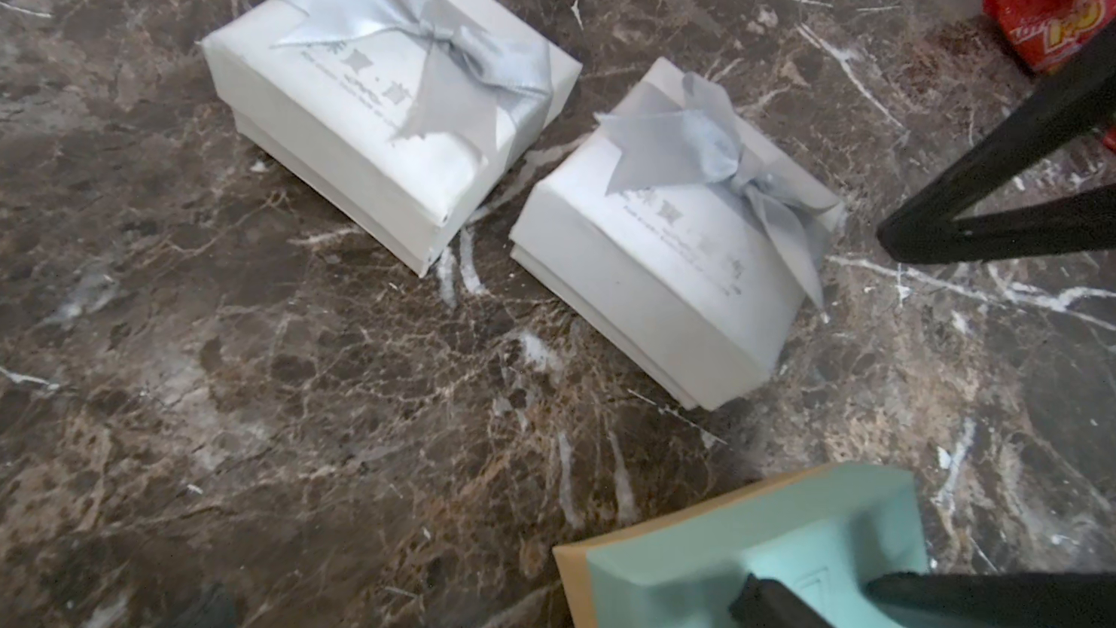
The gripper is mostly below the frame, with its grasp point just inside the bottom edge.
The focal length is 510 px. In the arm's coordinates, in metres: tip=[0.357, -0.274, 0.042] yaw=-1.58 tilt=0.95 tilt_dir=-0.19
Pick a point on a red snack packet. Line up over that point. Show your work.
Red snack packet: pixel (1051, 1)
Where the gripper would land: (455, 602)
Offset right in the picture ≈ 0.328 m
Offset up in the picture ≈ 0.276 m
Picture right, in the arm's axes = (cos(yaw), sin(yaw)) = (cos(-1.58), sin(-1.58)) = (-0.009, -1.000)
Picture up, in the arm's axes = (-sin(yaw), cos(yaw)) = (1.000, -0.009)
Move = offset right * picture right + offset up * picture up = 0.328 * (-0.009, -1.000) + 0.276 * (1.000, -0.009) = (0.273, -0.330) m
Target = tip + move = (0.357, -0.274) + (0.273, -0.330) = (0.630, -0.604) m
Length of the move = sqrt(0.273^2 + (-0.330)^2) = 0.428 m
Already lined up (within 0.02 m)? 0.428 >= 0.02, so no
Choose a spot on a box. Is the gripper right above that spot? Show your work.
Box: pixel (318, 102)
Where the gripper would land: (455, 602)
Offset right in the picture ≈ -0.043 m
Offset up in the picture ≈ 0.102 m
Picture right, in the arm's axes = (cos(yaw), sin(yaw)) = (cos(-1.58), sin(-1.58)) = (-0.009, -1.000)
Picture up, in the arm's axes = (-sin(yaw), cos(yaw)) = (1.000, -0.009)
Move = offset right * picture right + offset up * picture up = -0.043 * (-0.009, -1.000) + 0.102 * (1.000, -0.009) = (0.102, 0.042) m
Target = tip + move = (0.357, -0.274) + (0.102, 0.042) = (0.459, -0.232) m
Length of the move = sqrt(0.102^2 + 0.042^2) = 0.110 m
Lined up (within 0.02 m)? 0.110 >= 0.02, so no
